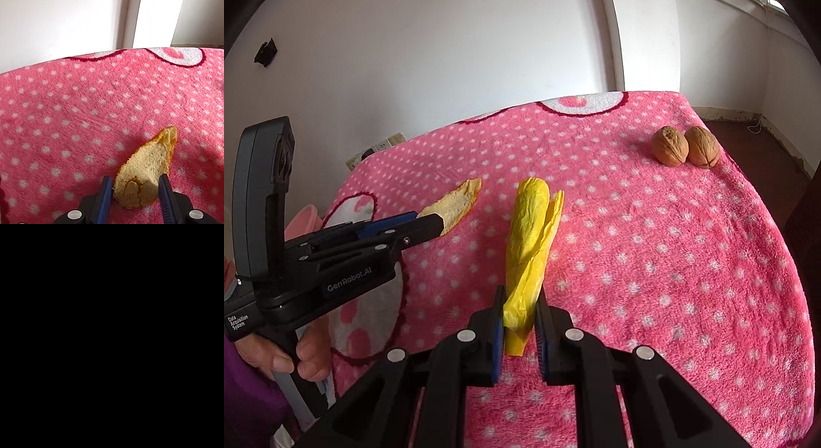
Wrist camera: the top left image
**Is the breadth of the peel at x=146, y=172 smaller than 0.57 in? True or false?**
false

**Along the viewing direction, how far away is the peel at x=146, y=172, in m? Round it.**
Around 0.12 m.

